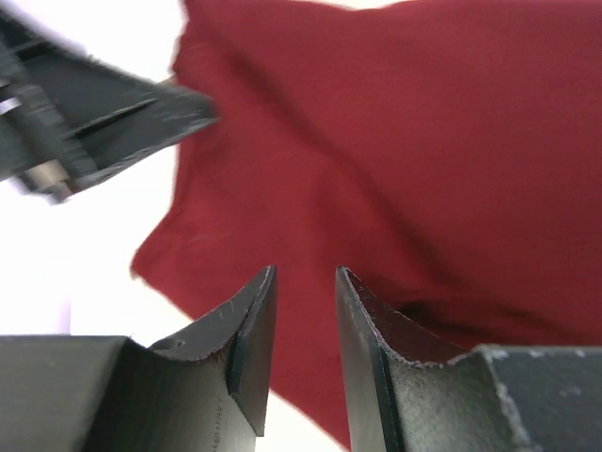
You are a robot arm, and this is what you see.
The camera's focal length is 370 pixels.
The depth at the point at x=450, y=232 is 0.150m.
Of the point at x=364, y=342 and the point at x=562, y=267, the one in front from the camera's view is the point at x=364, y=342.
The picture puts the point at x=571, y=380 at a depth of 0.032m.
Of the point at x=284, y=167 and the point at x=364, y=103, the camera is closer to the point at x=364, y=103.
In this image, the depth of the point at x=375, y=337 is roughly 0.079m.
